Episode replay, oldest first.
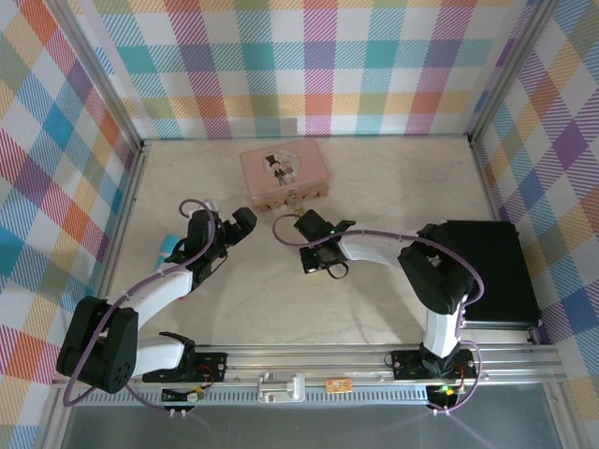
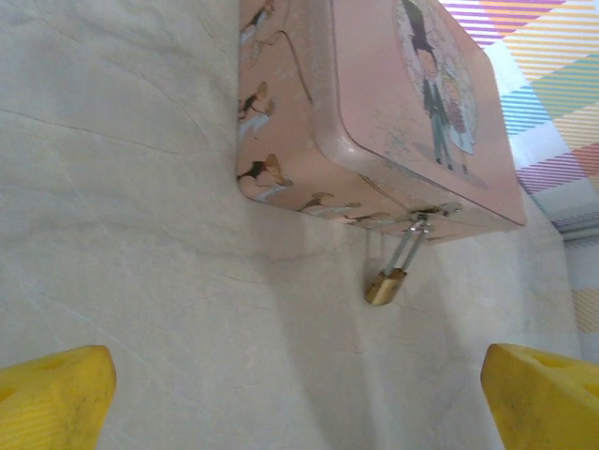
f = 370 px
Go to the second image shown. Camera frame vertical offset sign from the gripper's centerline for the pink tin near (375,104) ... Up
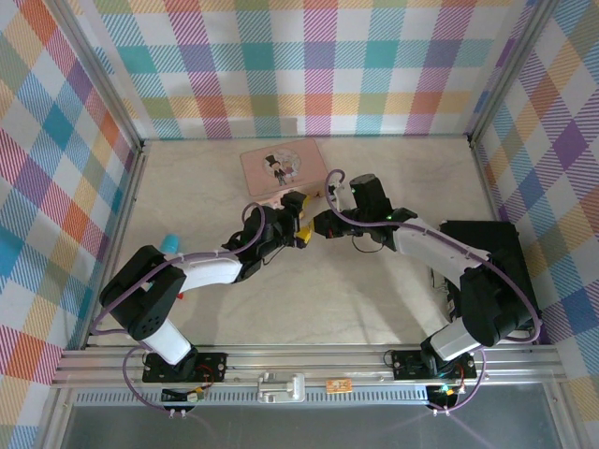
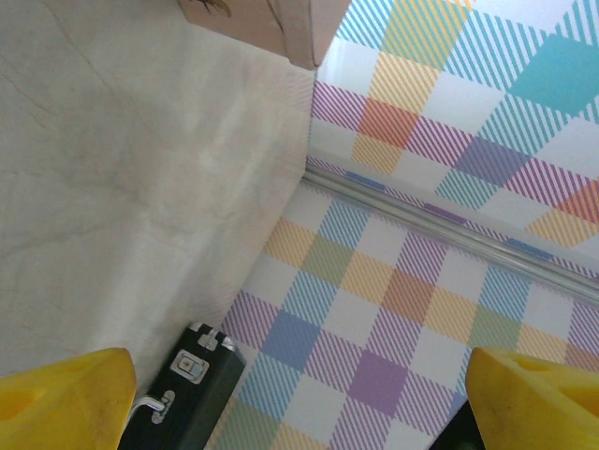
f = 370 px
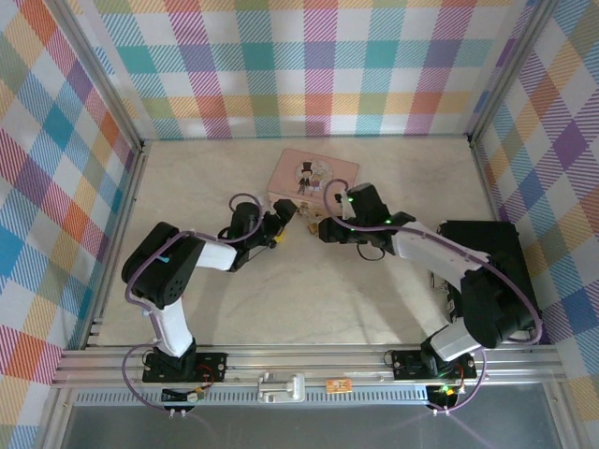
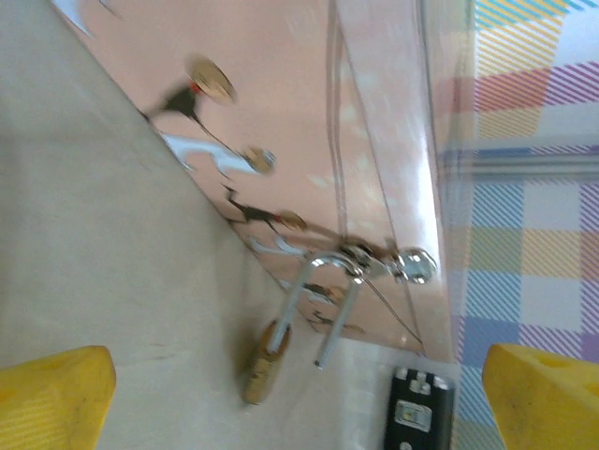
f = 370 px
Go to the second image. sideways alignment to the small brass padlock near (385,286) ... Right by 6.7 cm
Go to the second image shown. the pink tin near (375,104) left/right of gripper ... Right
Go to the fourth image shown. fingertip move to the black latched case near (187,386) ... Left by 12.3 cm; down by 27.9 cm; forward by 23.1 cm
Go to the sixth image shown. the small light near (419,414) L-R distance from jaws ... Right by 15.1 cm
